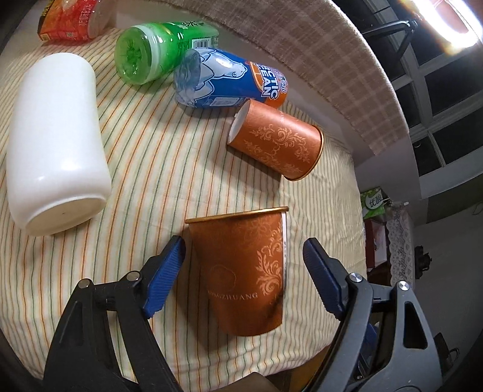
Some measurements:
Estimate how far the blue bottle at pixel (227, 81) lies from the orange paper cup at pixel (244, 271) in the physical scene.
15.4 cm
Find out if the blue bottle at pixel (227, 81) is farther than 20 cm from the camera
No
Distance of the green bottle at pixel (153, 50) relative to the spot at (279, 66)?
19.5 cm
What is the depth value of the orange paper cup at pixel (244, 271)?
9.6 cm
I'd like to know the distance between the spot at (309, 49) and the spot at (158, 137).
24.0 cm
